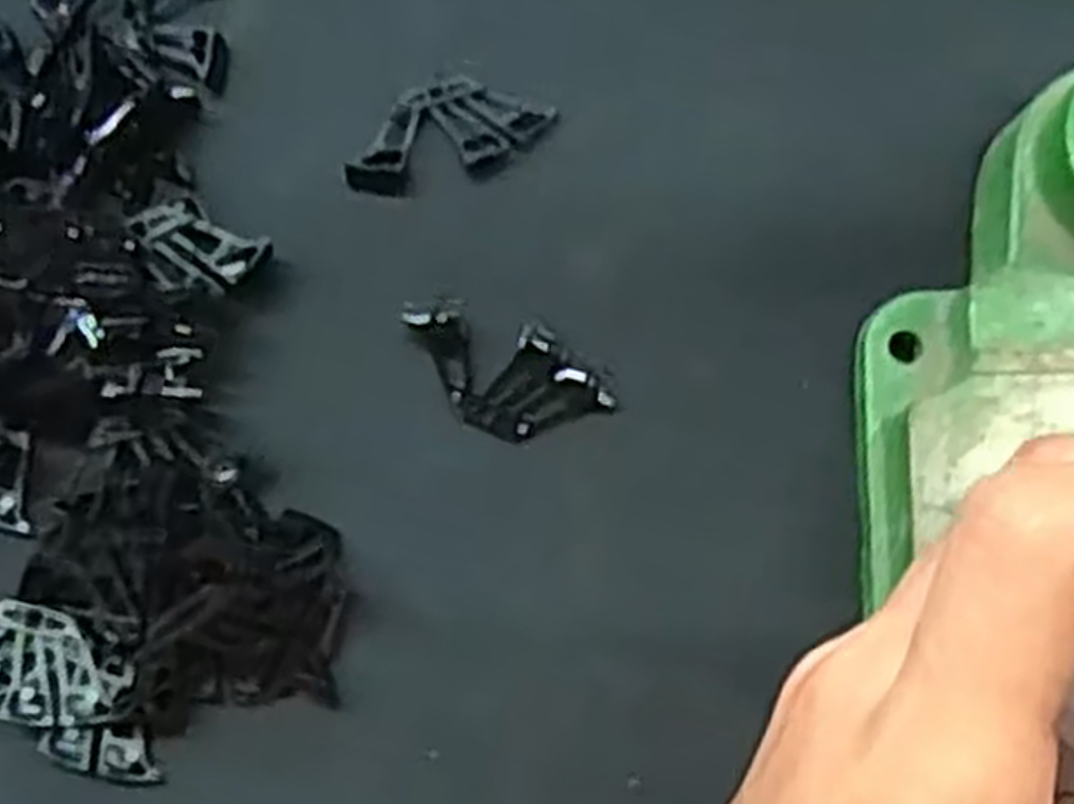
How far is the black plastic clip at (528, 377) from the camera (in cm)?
33.7
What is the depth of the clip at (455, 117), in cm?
35.0
